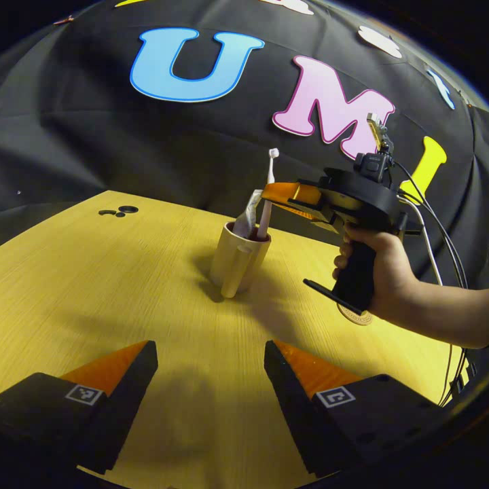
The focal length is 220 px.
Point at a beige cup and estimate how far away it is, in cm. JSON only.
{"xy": [240, 253], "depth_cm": 25.0}
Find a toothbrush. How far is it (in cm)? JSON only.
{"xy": [261, 235], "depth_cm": 29.7}
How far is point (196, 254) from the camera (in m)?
0.404
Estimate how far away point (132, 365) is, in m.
0.102
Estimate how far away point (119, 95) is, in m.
0.392
